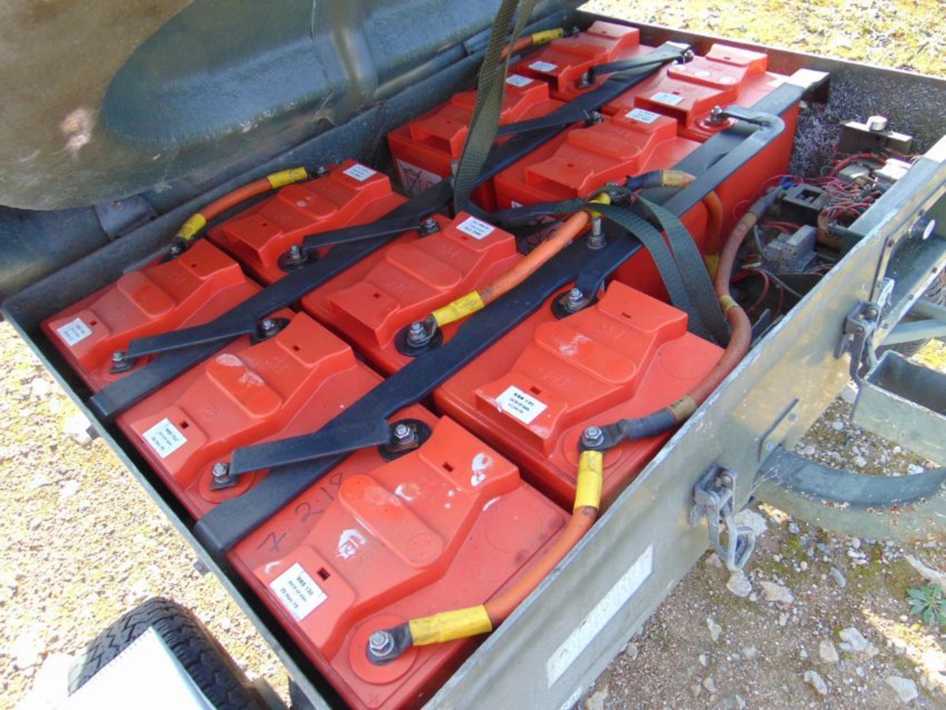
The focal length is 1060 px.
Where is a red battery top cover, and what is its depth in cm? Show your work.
Location: (579, 384)
Endpoints: (468, 426), (712, 344)
Apparent size = sqrt((712 - 468)**2 + (426 - 344)**2) = 257 px
Actual size ~ 26.0 cm
Depth = focal length * actual size / apparent size = 1060 * 26.0 / 257 = 107.2 cm
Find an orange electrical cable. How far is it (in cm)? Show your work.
Location: (536, 257)
Endpoints: (483, 302), (590, 215)
Apparent size = sqrt((590 - 483)**2 + (302 - 215)**2) = 138 px
Actual size ~ 15.4 cm
Depth = focal length * actual size / apparent size = 1060 * 15.4 / 138 = 118.3 cm
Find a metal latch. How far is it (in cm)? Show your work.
Location: (863, 332)
Endpoints: (851, 376), (884, 279)
Apparent size = sqrt((884 - 851)**2 + (376 - 279)**2) = 102 px
Actual size ~ 11.5 cm
Depth = focal length * actual size / apparent size = 1060 * 11.5 / 102 = 119.5 cm
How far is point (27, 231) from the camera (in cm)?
127.6
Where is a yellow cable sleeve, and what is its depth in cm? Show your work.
Location: (450, 626)
Endpoints: (411, 633), (488, 618)
Apparent size = sqrt((488 - 411)**2 + (633 - 618)**2) = 78 px
Actual size ~ 6.7 cm
Depth = focal length * actual size / apparent size = 1060 * 6.7 / 78 = 91.1 cm
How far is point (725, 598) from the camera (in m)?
1.428
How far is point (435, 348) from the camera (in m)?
1.155
